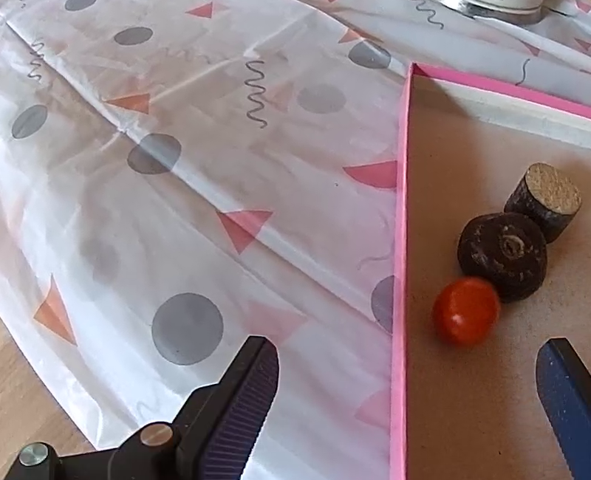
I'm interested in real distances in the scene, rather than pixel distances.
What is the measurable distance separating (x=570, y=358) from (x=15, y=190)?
270 millimetres

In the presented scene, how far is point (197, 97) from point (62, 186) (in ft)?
0.33

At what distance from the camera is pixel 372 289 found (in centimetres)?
19.5

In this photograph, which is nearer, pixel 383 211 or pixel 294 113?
pixel 383 211

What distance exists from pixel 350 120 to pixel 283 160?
0.181 feet

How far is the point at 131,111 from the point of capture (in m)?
0.26

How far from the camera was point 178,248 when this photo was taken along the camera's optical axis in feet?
0.66

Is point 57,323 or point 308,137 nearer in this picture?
point 57,323

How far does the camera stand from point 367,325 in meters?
0.18

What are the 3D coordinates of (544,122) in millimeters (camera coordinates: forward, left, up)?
(261, -162, 79)

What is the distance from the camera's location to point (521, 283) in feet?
0.57

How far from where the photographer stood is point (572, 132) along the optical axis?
26.0cm

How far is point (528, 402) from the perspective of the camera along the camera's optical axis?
163 mm

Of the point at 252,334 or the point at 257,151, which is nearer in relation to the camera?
the point at 252,334

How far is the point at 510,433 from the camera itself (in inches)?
6.13

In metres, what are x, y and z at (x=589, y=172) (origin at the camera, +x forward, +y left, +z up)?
(0.250, -0.191, 0.044)

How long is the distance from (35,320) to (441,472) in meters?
0.20

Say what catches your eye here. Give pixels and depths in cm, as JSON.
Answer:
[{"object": "red tomato", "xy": [465, 309], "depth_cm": 16.2}, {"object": "dark round fruit", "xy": [500, 248], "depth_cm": 18.2}, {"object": "cut dark cylinder", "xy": [542, 190], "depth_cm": 19.9}, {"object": "pink-rimmed tray", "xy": [401, 226], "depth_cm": 18.0}]
